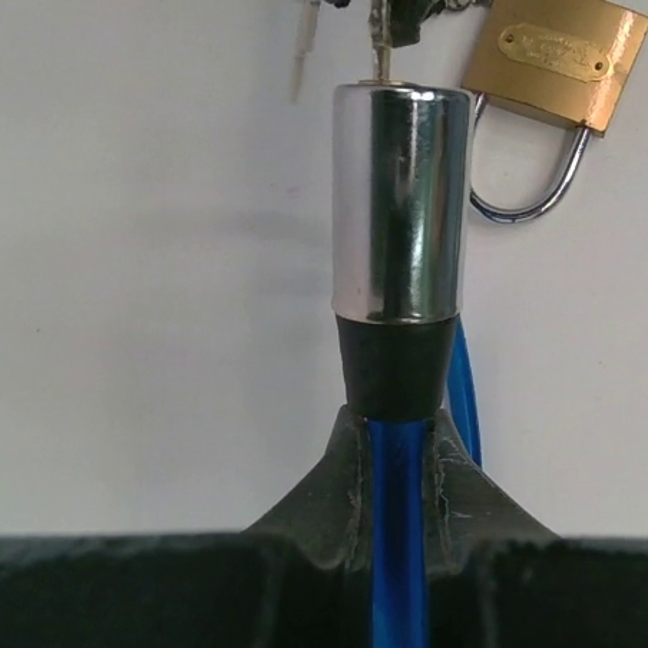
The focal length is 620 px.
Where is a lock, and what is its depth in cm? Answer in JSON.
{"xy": [556, 49], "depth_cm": 25.8}
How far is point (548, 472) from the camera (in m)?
0.279
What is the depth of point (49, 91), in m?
0.341
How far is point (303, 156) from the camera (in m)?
0.305
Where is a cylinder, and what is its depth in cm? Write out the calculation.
Location: (400, 189)
Opposite edges: (399, 324), (404, 85)
Size in the image = sqrt((404 - 399)^2 + (324 - 85)^2) = 239 px
Physical size: about 4.2 cm
Depth = focal length * physical size / size in the image = 620 * 4.2 / 239 = 10.9 cm
